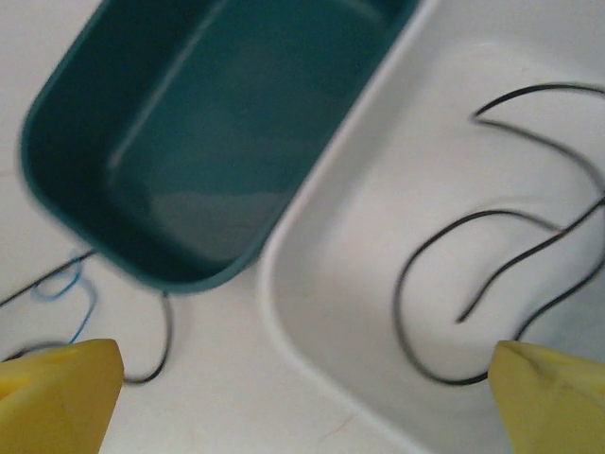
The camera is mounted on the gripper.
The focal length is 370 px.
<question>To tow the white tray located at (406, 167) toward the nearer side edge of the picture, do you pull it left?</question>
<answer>no</answer>
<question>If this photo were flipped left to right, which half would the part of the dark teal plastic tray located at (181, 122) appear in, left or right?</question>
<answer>right</answer>
